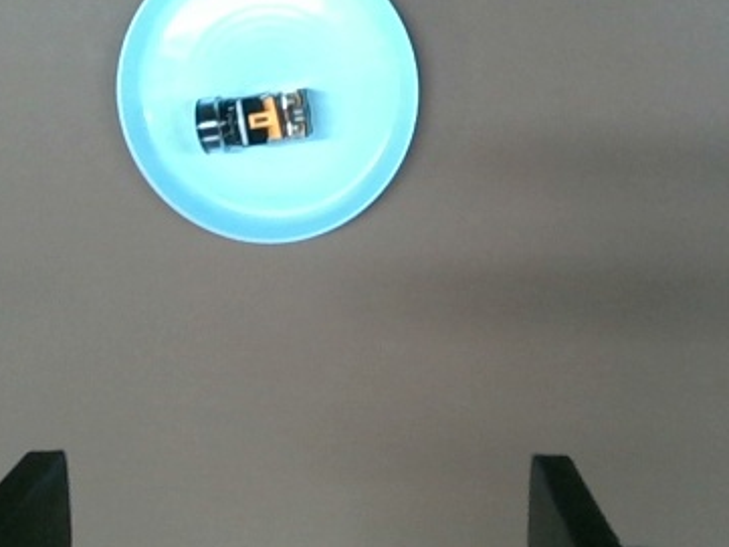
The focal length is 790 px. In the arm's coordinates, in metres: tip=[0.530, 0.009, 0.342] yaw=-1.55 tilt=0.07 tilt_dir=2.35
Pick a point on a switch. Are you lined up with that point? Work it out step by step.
Switch: at (257, 120)
Going straight down, the gripper lands at: (361, 223)
Gap right in the image ≈ -0.060 m
Gap up in the image ≈ 0.069 m
Image right, in the arm's axes = (cos(yaw), sin(yaw)) = (cos(-1.55), sin(-1.55)) = (0.021, -1.000)
Image up, in the arm's axes = (-sin(yaw), cos(yaw)) = (1.000, 0.021)
Move = gap right × image right + gap up × image up = -0.060 × (0.021, -1.000) + 0.069 × (1.000, 0.021) = (0.068, 0.061) m
Goal = tip + move = (0.530, 0.009) + (0.068, 0.061) = (0.598, 0.070) m
Length of the move = √(0.068² + 0.061²) = 0.091 m
Lined up (within 0.02 m)? 0.091 ≥ 0.02, so no
